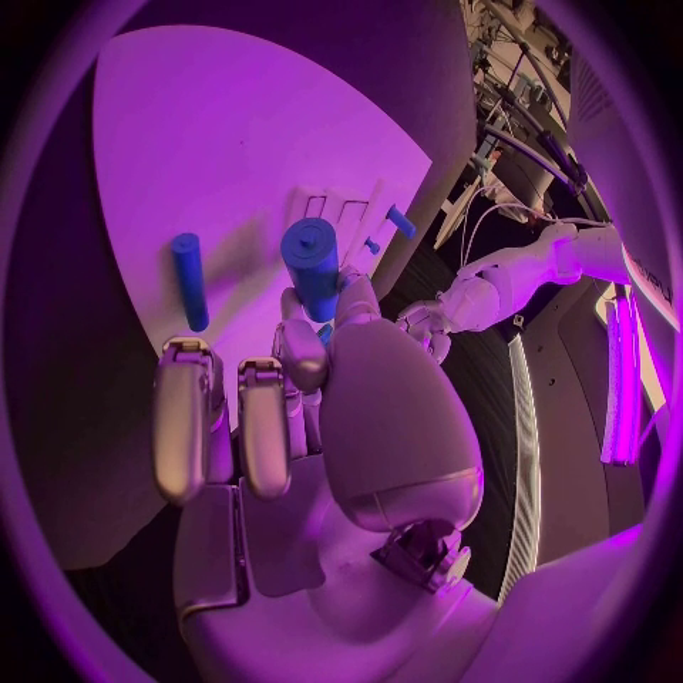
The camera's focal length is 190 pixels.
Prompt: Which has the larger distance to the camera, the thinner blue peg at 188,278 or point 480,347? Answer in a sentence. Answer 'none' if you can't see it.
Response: Point 480,347 is further away.

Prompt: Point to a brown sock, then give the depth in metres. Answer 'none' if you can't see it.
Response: none

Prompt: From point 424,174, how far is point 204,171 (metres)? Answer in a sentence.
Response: I'd say 0.337 m.

